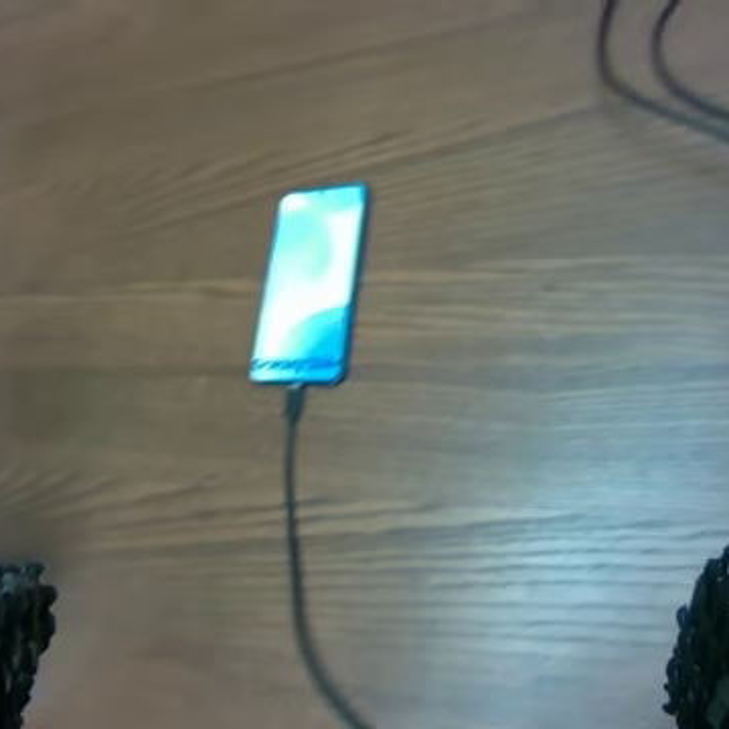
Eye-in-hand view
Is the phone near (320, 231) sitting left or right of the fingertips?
left
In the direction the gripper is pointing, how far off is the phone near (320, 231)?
16.7 in
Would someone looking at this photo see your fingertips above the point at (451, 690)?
yes
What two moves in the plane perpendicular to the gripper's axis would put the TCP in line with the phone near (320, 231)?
1.6 in to the left, 1.8 in down
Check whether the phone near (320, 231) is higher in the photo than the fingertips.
yes
